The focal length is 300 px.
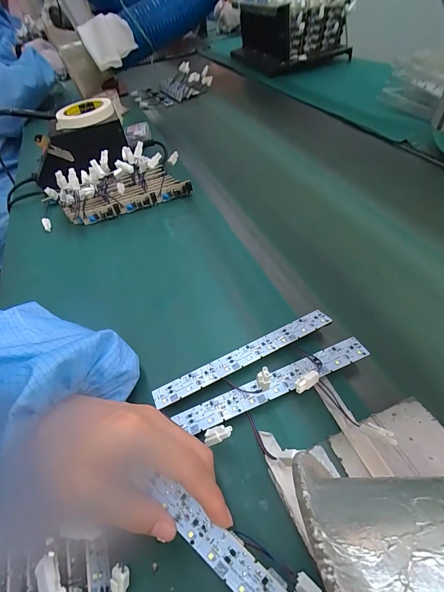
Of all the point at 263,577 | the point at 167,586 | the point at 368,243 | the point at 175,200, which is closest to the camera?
the point at 263,577

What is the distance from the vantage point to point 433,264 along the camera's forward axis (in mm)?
391

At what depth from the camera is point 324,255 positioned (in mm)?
412

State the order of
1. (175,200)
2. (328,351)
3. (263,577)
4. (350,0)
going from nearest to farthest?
(263,577)
(328,351)
(175,200)
(350,0)

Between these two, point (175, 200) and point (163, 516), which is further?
point (175, 200)

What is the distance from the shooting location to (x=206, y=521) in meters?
0.187

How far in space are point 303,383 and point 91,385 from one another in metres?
0.178

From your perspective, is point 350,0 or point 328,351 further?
point 350,0

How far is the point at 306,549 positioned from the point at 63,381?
0.206 meters

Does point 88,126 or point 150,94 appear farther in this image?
point 150,94

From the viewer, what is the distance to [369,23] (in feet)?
3.175

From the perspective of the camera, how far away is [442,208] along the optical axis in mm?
470

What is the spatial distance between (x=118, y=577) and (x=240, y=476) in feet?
0.340

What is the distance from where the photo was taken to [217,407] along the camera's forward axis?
271 millimetres

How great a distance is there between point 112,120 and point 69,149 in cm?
9.8

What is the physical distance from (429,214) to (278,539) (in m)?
0.475

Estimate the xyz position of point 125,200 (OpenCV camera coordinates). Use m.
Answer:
(-0.161, -0.160, 0.510)

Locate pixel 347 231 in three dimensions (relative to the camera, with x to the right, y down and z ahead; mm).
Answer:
(178, -91, 435)

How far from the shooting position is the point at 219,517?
7.14 inches

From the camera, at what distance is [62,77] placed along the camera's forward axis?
3.994 feet

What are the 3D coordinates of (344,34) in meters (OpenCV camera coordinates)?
(0.389, -0.829, 0.987)

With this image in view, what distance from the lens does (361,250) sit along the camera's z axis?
1.353 ft

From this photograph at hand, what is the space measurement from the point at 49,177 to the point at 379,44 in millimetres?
1116
